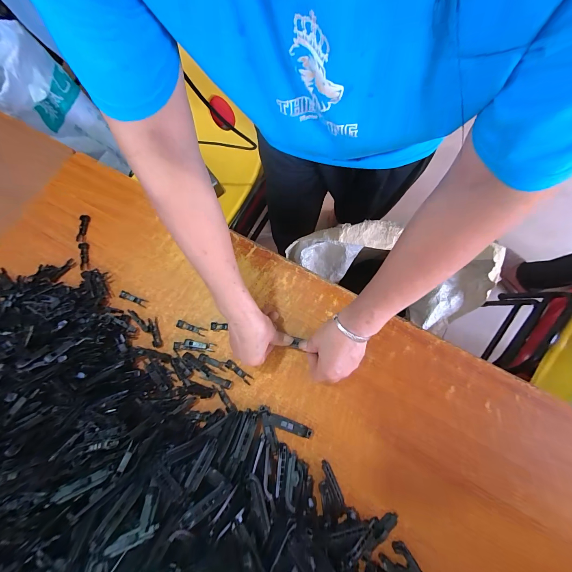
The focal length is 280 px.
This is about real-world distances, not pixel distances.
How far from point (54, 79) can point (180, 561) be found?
1272mm

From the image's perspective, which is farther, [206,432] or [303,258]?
[303,258]

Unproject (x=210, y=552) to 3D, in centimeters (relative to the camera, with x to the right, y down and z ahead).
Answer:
(-9.3, 33.0, 34.4)

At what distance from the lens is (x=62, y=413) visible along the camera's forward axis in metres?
0.403

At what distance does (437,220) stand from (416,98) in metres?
0.115

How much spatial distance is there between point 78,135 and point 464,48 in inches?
47.31

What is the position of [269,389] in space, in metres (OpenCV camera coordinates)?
(-0.028, 0.176, 0.471)

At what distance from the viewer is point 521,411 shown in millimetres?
439

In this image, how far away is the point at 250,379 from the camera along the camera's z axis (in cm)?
47.6

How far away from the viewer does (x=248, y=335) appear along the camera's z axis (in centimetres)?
39.0

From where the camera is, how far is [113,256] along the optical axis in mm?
543

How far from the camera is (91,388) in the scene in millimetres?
436

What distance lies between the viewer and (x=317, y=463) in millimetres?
443

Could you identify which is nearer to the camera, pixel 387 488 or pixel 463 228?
pixel 463 228

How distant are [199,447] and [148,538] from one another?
11.1cm

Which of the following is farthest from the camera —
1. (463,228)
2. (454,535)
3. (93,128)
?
(93,128)

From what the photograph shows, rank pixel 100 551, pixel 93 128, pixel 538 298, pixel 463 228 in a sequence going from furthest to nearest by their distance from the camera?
1. pixel 93 128
2. pixel 538 298
3. pixel 100 551
4. pixel 463 228

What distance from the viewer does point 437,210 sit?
284 millimetres

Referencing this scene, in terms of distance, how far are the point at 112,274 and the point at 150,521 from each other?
0.402 metres

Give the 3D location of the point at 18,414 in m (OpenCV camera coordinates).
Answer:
(-0.371, 0.178, 0.385)

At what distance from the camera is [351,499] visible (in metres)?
0.428

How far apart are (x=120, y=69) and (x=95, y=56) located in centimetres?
1.7

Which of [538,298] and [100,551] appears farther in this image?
[538,298]
